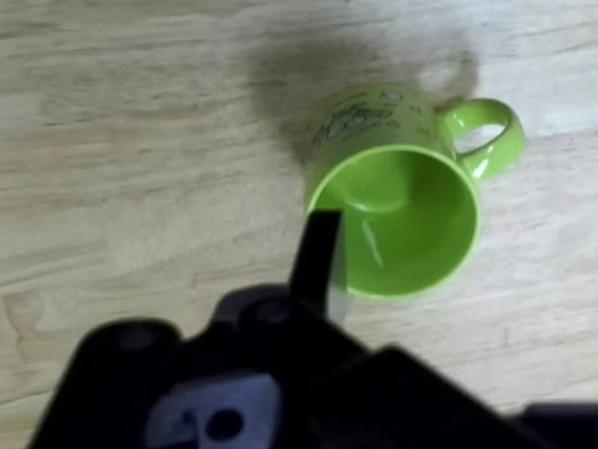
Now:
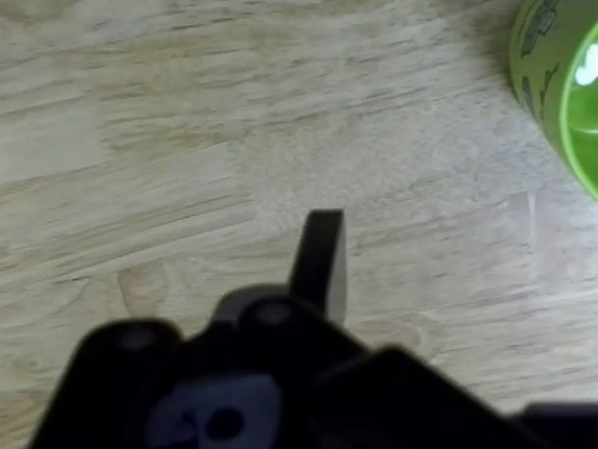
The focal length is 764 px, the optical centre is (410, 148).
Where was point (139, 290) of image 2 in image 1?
[20, 310]
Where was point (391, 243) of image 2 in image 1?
[218, 280]
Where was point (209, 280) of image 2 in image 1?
[76, 303]
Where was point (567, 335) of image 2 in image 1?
hidden
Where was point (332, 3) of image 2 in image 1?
[170, 110]
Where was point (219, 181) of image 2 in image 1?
[83, 234]
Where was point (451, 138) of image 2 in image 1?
[263, 207]
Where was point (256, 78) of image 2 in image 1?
[111, 162]
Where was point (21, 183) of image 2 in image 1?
out of view
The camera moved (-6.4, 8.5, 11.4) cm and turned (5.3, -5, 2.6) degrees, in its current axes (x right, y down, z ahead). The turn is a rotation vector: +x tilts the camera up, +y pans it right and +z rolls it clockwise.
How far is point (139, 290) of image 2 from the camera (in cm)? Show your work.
Match in image 1: (20, 310)
Lens distortion: small
With the camera's turn undone = (20, 310) rotated by (-5.3, 5, -2.6) degrees = (101, 394)
Disparity in y = 394 − 290 = 104 px
Pixels from centre = 394 − 148 = 246 px
Depth = (focal length × move down − pixels from centre × move ahead) / disparity = (764 × 8.5 − 246 × 11.4) / 104 = (6494 − 2804.4) / 104 = 3689.6 / 104 = 35.5 cm
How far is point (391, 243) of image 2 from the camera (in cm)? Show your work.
Match in image 1: (218, 280)
Lens distortion: small
With the camera's turn undone = (218, 280) rotated by (-5.3, 5, -2.6) degrees = (292, 358)
Disparity in y = 358 − 243 = 115 px
Pixels from centre = 358 − 148 = 210 px
Depth = (focal length × move down − pixels from centre × move ahead) / disparity = (764 × 8.5 − 210 × 11.4) / 115 = (6494 − 2394) / 115 = 4100 / 115 = 35.7 cm
